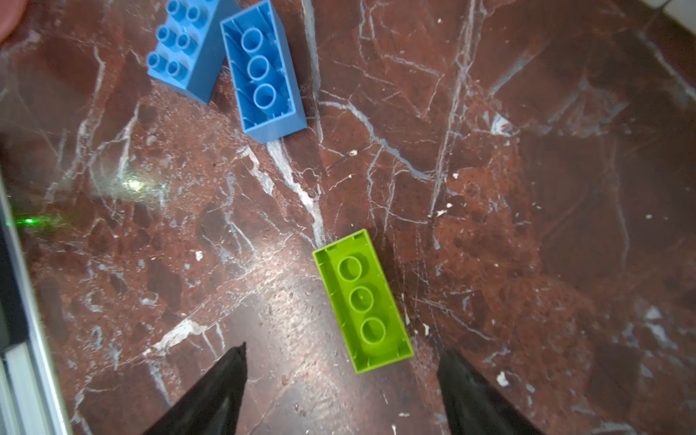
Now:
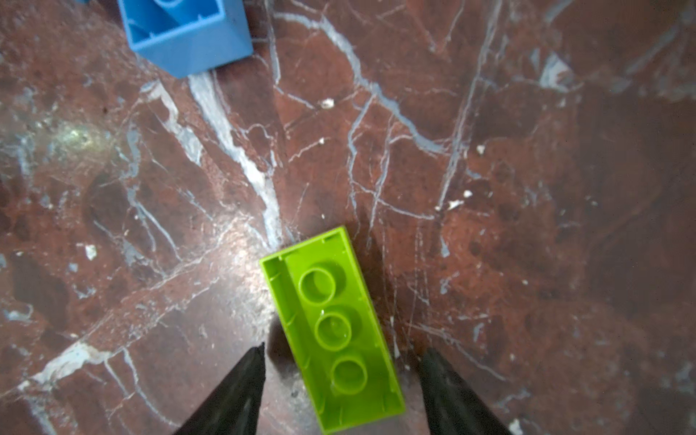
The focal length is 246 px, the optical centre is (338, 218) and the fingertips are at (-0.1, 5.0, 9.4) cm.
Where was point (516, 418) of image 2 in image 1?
[501, 371]
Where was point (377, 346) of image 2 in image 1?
[391, 307]
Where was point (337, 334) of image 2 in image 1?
[364, 303]
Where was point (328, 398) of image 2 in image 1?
[359, 348]
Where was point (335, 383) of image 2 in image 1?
[363, 336]
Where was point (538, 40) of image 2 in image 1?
[486, 106]
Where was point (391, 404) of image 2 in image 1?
[404, 352]
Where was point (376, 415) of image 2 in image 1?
[393, 358]
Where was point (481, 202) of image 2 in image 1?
[459, 210]
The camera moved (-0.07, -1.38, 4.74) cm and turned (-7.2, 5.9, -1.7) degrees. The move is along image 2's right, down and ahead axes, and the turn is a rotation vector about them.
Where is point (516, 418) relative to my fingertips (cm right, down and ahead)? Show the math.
Same point in image 1: (501, 371)
Lens distortion: small
Without the rotation = (501, 371) rotated by (7.2, -5.9, 1.7) degrees = (454, 328)
Shift in y = 328 - 418 = -90 px
Pixels from centre = 328 - 218 = 110 px
Depth = (focal length * move down - pixels from centre * move ahead) / shift = (246 * (-1.38) - 110 * 4.74) / (-90) = (-339.48 - 521.4) / (-90) = -860.88 / (-90) = 9.6 cm
Right of the camera ≈ 7.0 cm
Down from the camera ≈ 7.3 cm
Offset = (right, down, depth) - fingertips = (7.0, 7.3, 9.6) - (-0.1, 5.0, 9.4) = (7.1, 2.3, 0.2) cm
Between the fingers? no
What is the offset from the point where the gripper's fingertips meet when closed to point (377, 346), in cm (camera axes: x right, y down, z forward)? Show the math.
Same point in image 1: (391, 307)
Lens distortion: small
Without the rotation = (391, 307) rotated by (7.2, -5.9, 1.7) degrees = (361, 273)
Shift in y = 273 - 346 = -73 px
Pixels from centre = 273 - 218 = 55 px
Depth = (focal length * move down - pixels from centre * move ahead) / shift = (246 * (-1.38) - 55 * 4.74) / (-73) = (-339.48 - 260.7) / (-73) = -600.18 / (-73) = 8.2 cm
Right of the camera ≈ 1.3 cm
Down from the camera ≈ 4.0 cm
Offset = (right, down, depth) - fingertips = (1.3, 4.0, 8.2) - (-0.1, 5.0, 9.4) = (1.4, -1.0, -1.2) cm
Between the fingers? maybe
